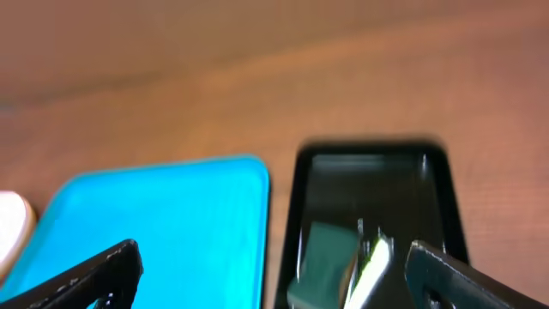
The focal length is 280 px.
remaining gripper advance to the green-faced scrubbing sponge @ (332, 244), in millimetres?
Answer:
Around 172 millimetres to go.
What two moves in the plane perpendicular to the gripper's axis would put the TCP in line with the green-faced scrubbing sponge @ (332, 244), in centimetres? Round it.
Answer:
It's 7 centimetres right and 15 centimetres down.
